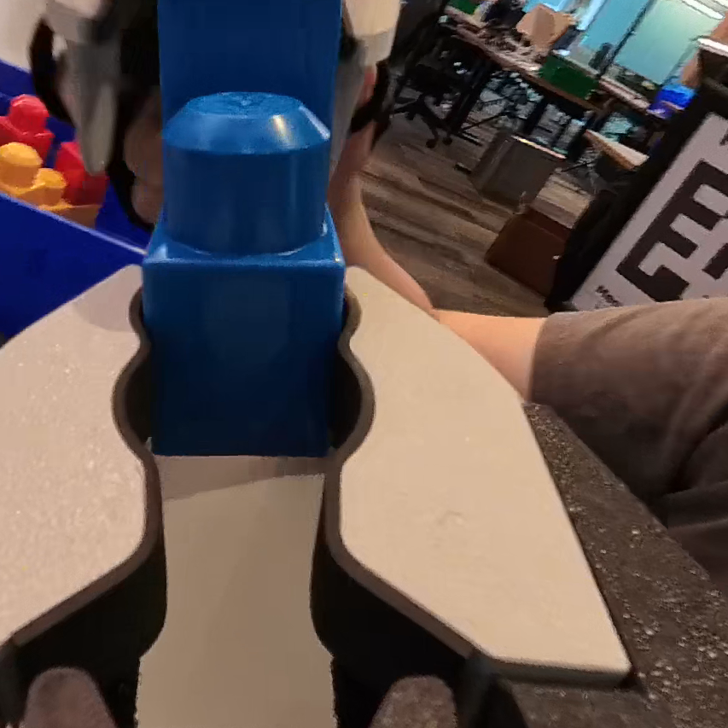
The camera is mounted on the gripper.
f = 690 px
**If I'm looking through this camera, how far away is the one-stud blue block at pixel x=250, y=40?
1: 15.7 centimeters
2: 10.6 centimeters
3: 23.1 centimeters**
2

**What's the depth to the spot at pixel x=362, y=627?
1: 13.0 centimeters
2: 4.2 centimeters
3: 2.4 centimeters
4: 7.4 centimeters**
4

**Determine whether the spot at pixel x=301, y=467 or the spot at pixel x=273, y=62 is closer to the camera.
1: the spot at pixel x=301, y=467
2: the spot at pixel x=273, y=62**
2

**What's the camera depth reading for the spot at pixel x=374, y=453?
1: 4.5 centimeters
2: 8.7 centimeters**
2

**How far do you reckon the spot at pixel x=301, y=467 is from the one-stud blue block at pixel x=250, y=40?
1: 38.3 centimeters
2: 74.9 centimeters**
1

